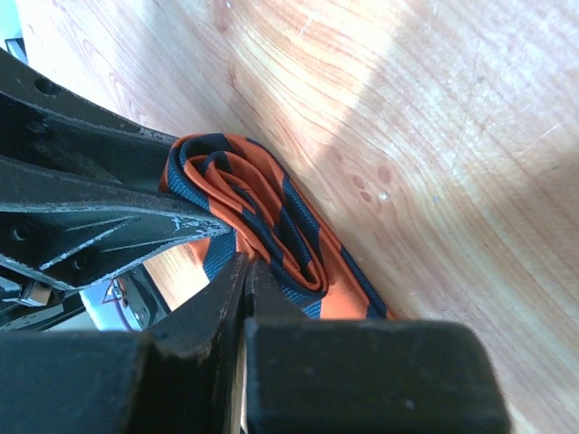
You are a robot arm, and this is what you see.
Figure out whether the spot at pixel (253, 102) or the spot at pixel (14, 181) is nearer the camera. Format: JSON
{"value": "spot at pixel (14, 181)"}
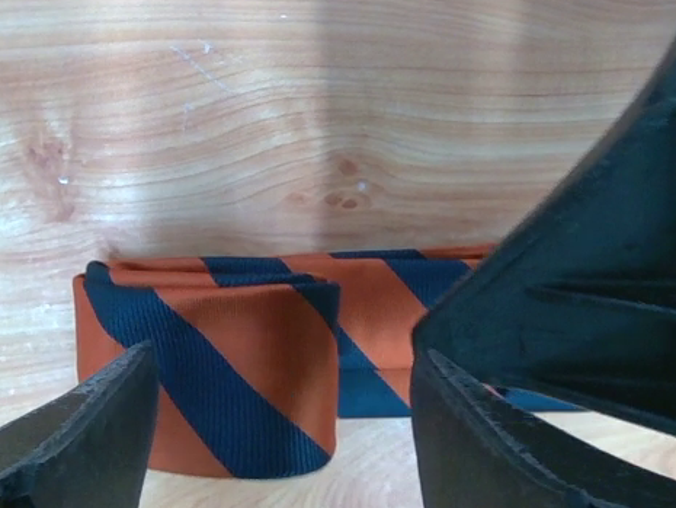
Figure out whether the spot at pixel (205, 47) or the spot at pixel (444, 331) is nearer the camera. Format: JSON
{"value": "spot at pixel (444, 331)"}
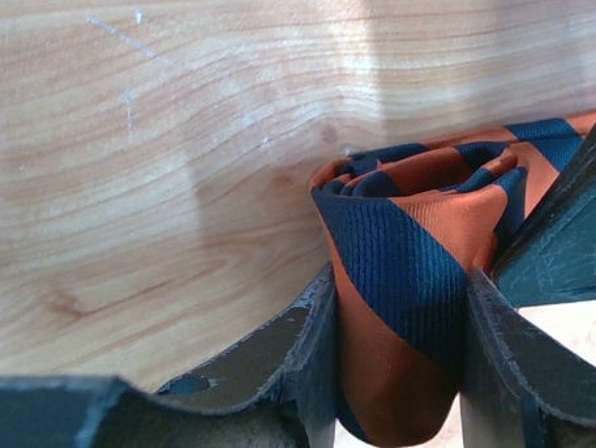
Figure out whether the spot at pixel (52, 404) or the spot at pixel (354, 391) is nearer the camera. Format: JSON
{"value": "spot at pixel (52, 404)"}
